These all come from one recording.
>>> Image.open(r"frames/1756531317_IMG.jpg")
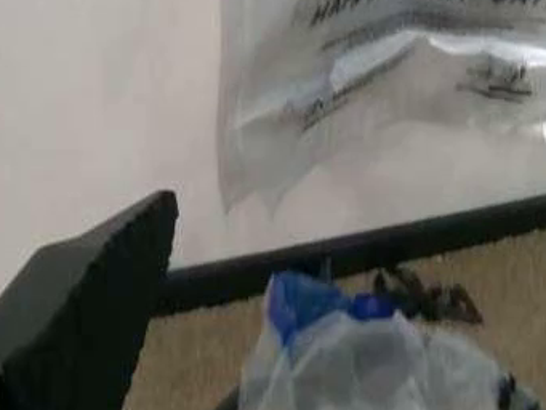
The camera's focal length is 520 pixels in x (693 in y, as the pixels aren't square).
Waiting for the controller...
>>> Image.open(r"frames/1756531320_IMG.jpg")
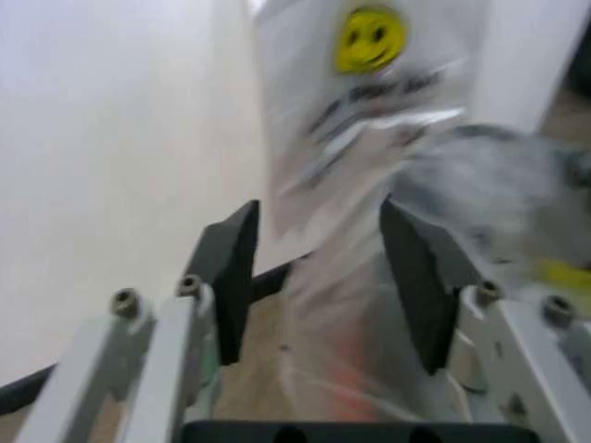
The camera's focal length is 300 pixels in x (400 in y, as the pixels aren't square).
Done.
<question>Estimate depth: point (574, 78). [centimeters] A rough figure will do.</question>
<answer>Approximately 93 cm.</answer>
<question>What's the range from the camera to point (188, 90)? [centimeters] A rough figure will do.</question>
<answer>Point (188, 90) sits about 37 cm away.</answer>
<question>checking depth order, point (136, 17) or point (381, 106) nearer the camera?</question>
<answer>Point (136, 17), it seems.</answer>
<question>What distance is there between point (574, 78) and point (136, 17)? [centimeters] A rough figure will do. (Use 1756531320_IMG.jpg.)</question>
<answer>Straight line: 121 cm.</answer>
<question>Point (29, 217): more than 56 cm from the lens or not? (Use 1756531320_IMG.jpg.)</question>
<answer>no</answer>
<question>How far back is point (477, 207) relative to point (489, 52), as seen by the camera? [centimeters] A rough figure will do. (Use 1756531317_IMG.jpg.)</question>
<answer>The gap is 20 cm.</answer>
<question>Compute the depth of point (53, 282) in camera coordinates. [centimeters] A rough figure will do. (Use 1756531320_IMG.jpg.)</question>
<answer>Looks like 43 cm.</answer>
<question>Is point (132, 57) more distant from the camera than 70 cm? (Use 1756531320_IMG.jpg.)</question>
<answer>no</answer>
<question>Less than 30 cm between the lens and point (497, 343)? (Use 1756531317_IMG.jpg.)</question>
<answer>no</answer>
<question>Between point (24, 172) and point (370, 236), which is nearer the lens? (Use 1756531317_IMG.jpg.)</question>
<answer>Pretty sure it's point (24, 172).</answer>
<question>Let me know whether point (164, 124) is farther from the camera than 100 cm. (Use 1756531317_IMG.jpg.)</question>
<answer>no</answer>
